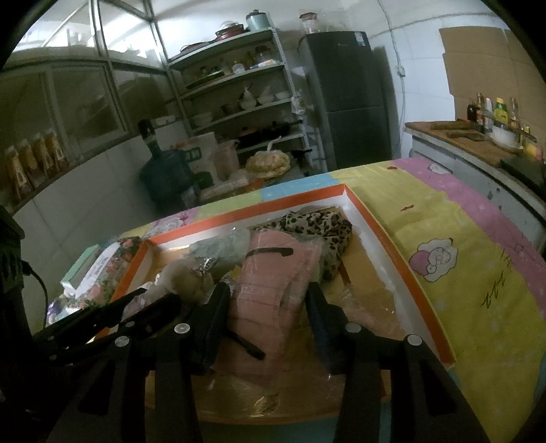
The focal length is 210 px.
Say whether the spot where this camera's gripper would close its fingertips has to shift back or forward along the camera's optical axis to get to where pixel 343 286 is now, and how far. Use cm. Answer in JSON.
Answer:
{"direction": "forward", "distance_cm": 3.6}

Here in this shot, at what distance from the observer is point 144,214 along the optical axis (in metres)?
0.908

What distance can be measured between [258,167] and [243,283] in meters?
1.138

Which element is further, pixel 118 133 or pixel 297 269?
pixel 118 133

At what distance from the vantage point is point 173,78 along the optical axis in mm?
1511

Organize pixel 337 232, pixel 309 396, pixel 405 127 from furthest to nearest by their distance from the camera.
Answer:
pixel 405 127
pixel 337 232
pixel 309 396

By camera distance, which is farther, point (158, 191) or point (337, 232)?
point (158, 191)

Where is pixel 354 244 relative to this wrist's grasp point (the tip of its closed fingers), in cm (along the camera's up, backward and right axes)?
(2.4, -7.2, 8.5)

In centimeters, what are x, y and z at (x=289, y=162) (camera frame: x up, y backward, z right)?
(41.0, -118.1, 11.9)

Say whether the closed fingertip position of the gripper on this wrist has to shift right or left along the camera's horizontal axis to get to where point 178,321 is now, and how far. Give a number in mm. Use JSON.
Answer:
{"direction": "left", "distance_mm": 69}

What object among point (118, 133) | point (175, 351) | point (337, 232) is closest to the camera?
point (175, 351)

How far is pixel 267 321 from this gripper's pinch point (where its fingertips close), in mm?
33

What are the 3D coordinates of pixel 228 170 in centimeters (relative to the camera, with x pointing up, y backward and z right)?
(42.5, -139.3, -27.9)

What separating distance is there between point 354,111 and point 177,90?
5.244 feet

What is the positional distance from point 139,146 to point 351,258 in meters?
1.198

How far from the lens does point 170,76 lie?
4.792ft

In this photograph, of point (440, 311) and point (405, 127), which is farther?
point (405, 127)

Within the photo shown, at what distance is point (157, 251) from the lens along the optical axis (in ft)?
0.961

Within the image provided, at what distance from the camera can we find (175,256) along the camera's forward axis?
0.275 metres

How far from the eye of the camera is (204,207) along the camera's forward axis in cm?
40.6

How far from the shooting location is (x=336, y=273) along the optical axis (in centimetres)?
17.8

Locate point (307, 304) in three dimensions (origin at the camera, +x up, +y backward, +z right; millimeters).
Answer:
(-39, -106, 21)

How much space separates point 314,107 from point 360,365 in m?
2.196

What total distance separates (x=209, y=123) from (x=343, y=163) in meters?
1.269

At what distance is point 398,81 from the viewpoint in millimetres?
1206

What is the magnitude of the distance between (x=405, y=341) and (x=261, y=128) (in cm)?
204.9

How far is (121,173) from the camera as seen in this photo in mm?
778
